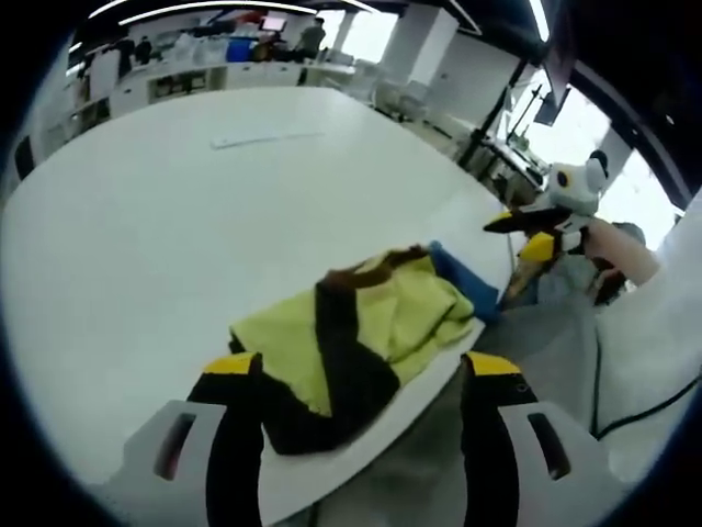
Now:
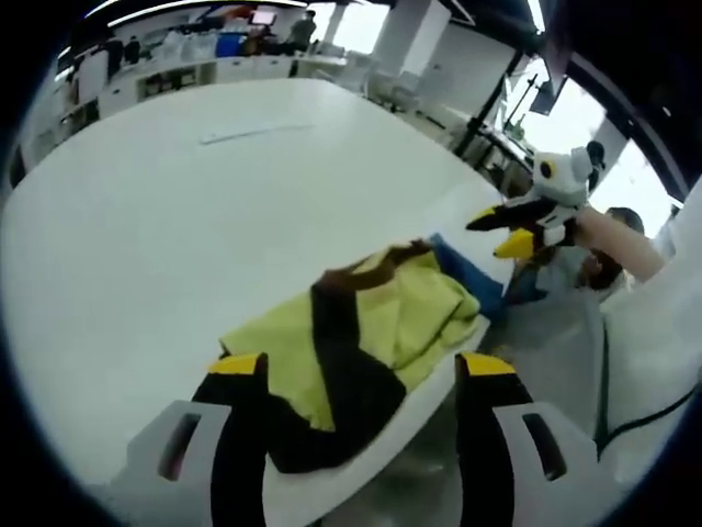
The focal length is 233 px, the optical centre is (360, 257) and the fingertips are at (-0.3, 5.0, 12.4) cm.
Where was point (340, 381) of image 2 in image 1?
[339, 370]
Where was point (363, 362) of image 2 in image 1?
[361, 354]
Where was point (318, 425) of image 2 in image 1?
[316, 410]
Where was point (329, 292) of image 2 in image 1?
[333, 290]
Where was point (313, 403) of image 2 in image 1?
[312, 389]
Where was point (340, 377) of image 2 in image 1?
[339, 366]
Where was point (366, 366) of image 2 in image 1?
[364, 357]
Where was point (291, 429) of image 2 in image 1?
[291, 414]
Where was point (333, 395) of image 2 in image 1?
[332, 383]
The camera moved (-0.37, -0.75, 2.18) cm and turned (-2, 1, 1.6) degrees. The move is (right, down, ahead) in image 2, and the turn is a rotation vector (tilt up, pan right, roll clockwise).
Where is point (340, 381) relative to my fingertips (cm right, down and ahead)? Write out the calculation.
In image 1: (339, 370)
Lens distortion: too large to triangulate
Estimated depth ≈ 17.3 cm
Right of the camera ≈ -1.6 cm
Down from the camera ≈ 10.3 cm
From the fingertips = (right, down, depth) − fingertips = (-1.6, 10.3, 17.3) − (-0.3, 5.0, 12.4) = (-1.3, 5.3, 4.9) cm
Between the fingers? no
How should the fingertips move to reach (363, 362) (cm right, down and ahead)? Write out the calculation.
In image 1: (361, 354)
Lens distortion: too large to triangulate
Estimated depth ≈ 18.9 cm
Right of the camera ≈ 0.3 cm
Down from the camera ≈ 9.2 cm
From the fingertips = (right, down, depth) − fingertips = (0.3, 9.2, 18.9) − (-0.3, 5.0, 12.4) = (0.6, 4.2, 6.5) cm
Between the fingers? no
